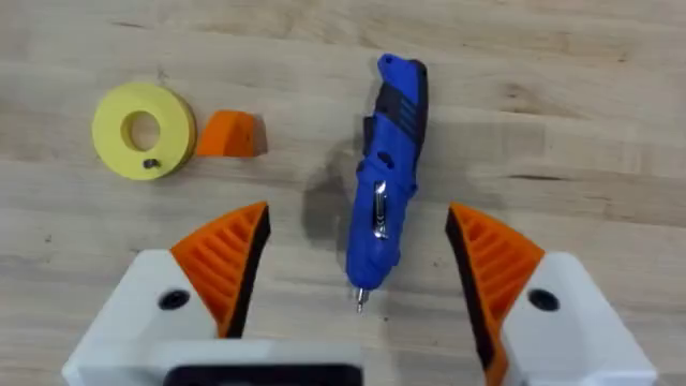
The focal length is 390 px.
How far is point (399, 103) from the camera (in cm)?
33.0
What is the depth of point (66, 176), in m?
0.376
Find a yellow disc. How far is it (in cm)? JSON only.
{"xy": [134, 98], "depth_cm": 35.4}
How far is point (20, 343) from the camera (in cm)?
38.8
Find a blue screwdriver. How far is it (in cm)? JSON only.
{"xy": [397, 122], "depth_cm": 33.0}
